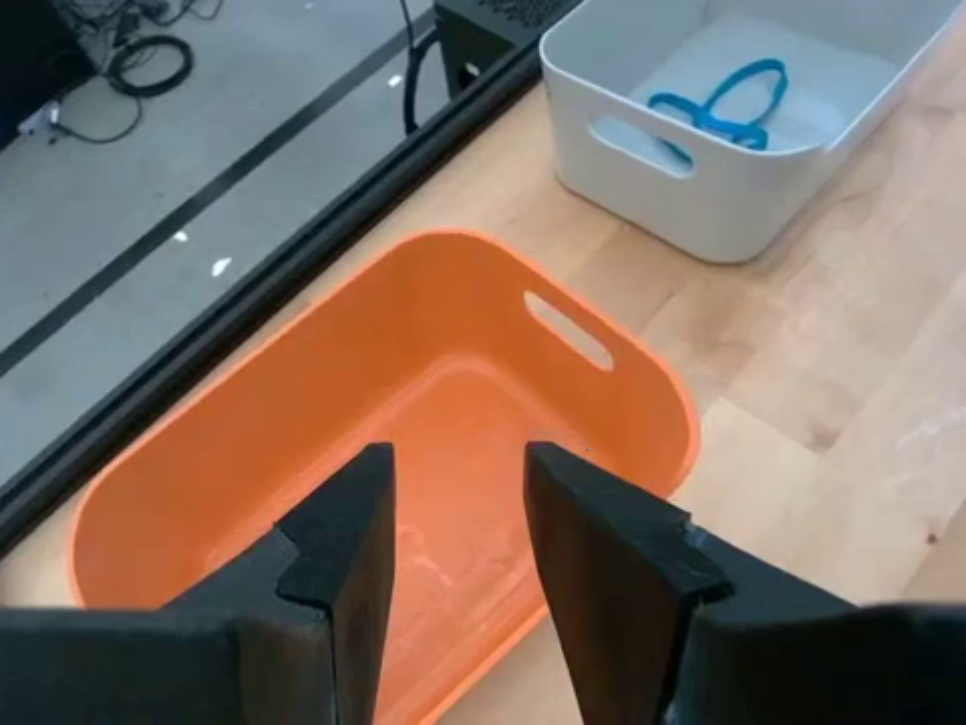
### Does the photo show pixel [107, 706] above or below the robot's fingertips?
Below

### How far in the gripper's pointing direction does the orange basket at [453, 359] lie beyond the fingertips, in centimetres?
21 centimetres

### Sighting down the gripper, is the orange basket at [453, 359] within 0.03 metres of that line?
No

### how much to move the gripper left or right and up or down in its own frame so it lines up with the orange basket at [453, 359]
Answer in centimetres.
Right 2 centimetres, then down 5 centimetres

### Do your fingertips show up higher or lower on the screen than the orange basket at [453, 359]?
Lower

